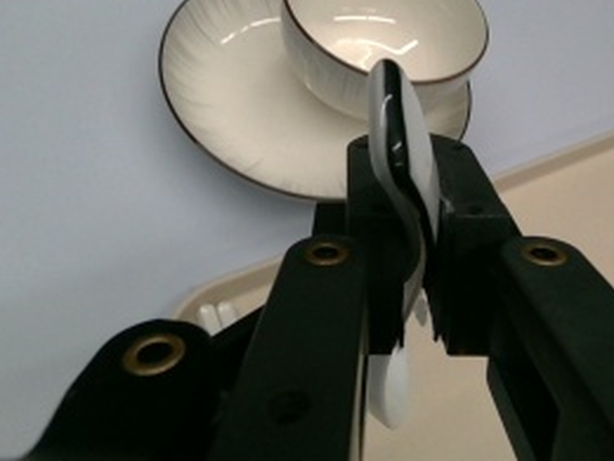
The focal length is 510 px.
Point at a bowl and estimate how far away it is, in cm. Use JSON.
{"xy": [379, 5], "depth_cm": 32.3}
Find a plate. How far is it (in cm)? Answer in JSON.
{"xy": [258, 121], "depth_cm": 30.0}
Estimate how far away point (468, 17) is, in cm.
29.8
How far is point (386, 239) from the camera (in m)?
0.09
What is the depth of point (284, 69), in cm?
32.5
